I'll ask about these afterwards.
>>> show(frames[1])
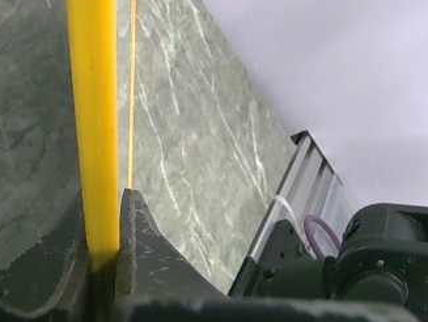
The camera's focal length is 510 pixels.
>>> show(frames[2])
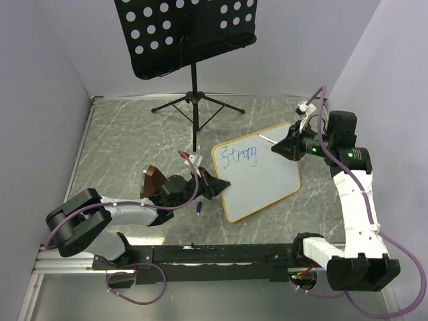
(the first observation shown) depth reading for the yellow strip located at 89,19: 6 centimetres
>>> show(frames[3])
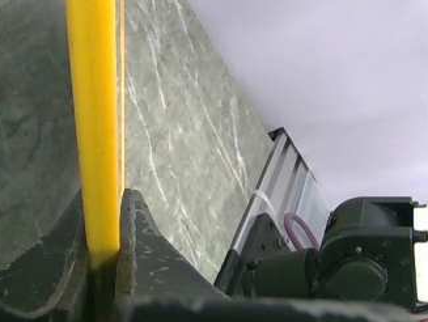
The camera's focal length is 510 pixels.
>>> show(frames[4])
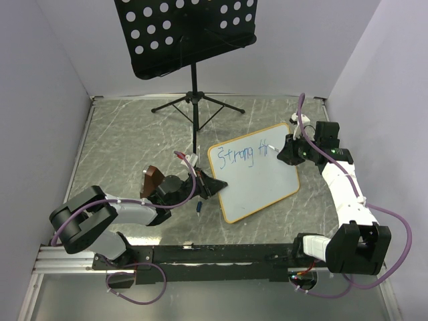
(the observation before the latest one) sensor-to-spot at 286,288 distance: 44 centimetres
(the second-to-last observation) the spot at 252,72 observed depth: 67 centimetres
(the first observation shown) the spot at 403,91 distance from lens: 64 centimetres
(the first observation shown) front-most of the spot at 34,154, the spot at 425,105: the spot at 34,154
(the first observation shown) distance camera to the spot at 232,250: 46 centimetres
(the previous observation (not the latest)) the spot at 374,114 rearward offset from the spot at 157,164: 24 centimetres
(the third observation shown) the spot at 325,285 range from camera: 41 centimetres
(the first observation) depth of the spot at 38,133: 33 centimetres
